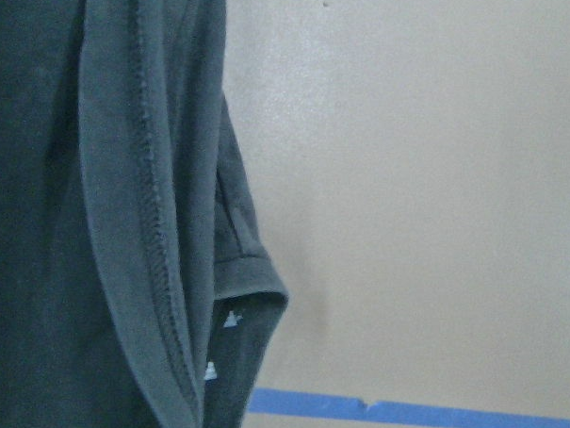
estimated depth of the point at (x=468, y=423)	22.5 cm
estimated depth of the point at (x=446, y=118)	24.1 cm
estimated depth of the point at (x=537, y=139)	27.0 cm
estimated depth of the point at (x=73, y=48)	15.4 cm
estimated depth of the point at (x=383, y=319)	21.1 cm
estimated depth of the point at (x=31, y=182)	14.5 cm
